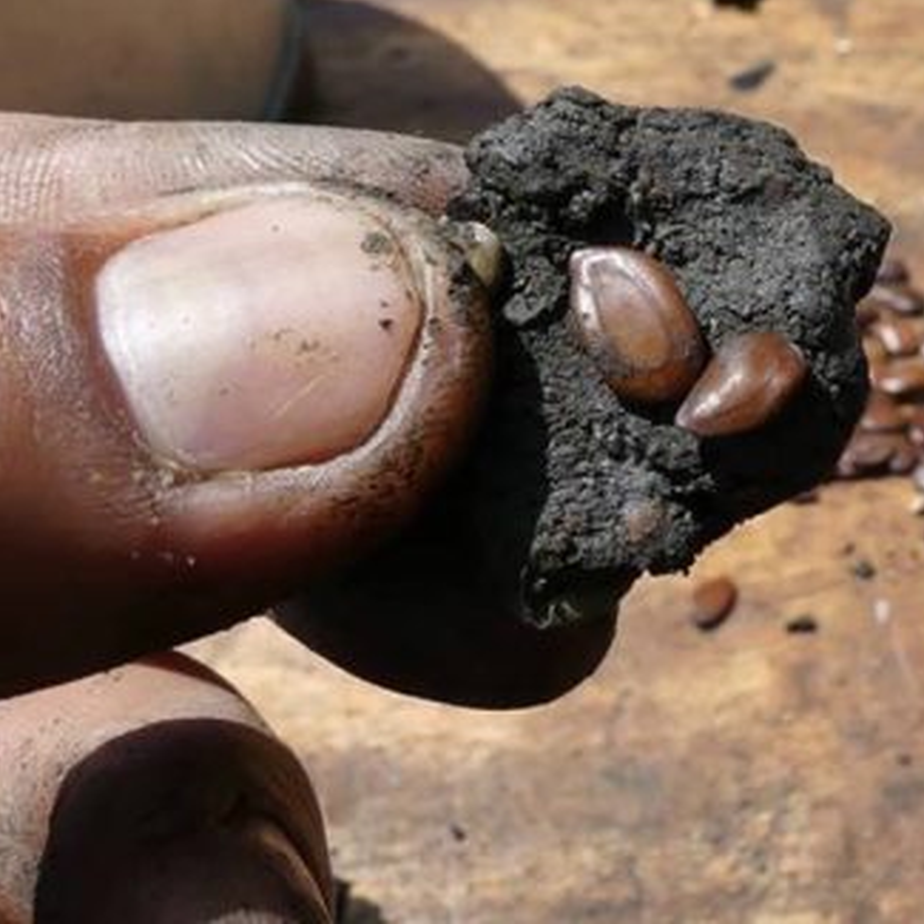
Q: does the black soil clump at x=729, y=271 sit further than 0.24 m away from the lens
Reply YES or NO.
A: NO.
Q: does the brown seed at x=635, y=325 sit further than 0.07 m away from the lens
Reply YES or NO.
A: YES.
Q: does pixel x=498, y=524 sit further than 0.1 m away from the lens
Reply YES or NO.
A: YES.
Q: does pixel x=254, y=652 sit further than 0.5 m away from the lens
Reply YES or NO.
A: NO.
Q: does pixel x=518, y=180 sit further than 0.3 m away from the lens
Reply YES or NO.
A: NO.
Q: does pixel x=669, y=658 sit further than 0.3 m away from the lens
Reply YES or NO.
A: NO.
